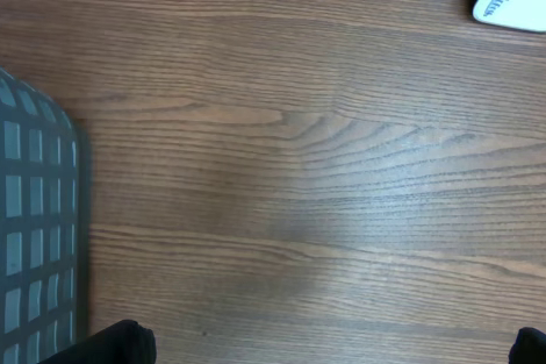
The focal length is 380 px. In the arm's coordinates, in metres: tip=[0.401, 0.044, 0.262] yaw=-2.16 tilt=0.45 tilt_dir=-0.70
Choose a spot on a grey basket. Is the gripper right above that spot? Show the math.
Grey basket: at (21, 168)
Spot straight below the gripper: (312, 242)
Error right in the picture ≈ -0.188 m
Error up in the picture ≈ 0.057 m
Picture right, in the arm's axes = (cos(yaw), sin(yaw)) = (cos(-2.16), sin(-2.16)) = (-0.556, -0.831)
Picture up, in the arm's axes = (-sin(yaw), cos(yaw)) = (0.831, -0.556)
Move = error right · picture right + error up · picture up = -0.188 · (-0.556, -0.831) + 0.057 · (0.831, -0.556) = (0.152, 0.125) m
Goal = tip + move = (0.401, 0.044) + (0.152, 0.125) = (0.553, 0.169) m
Length of the move = √(0.152² + 0.125²) = 0.197 m
Lined up (within 0.02 m)? 0.197 ≥ 0.02, so no
